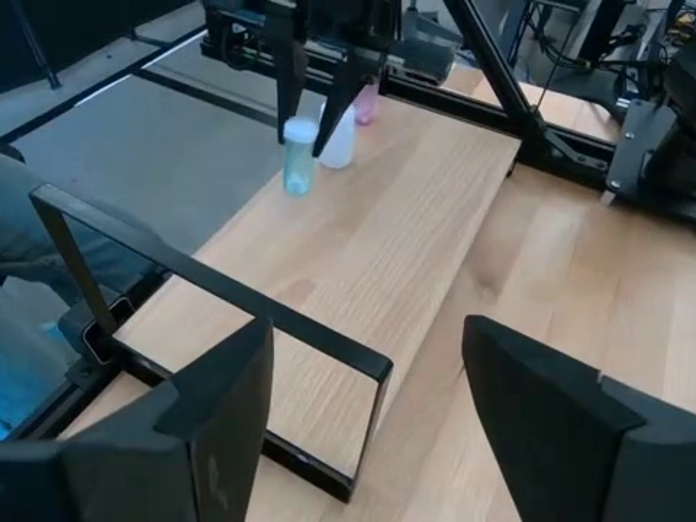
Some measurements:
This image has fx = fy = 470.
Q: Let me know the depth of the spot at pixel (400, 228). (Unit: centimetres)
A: approx. 42.2 centimetres
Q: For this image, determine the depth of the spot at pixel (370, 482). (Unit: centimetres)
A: approx. 32.2 centimetres
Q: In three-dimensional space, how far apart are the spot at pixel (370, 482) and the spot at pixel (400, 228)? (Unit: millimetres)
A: approx. 210 millimetres
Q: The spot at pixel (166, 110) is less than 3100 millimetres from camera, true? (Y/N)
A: Y
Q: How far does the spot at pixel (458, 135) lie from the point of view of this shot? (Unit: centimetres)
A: approx. 52.6 centimetres
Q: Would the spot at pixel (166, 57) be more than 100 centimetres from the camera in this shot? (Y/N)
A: Y
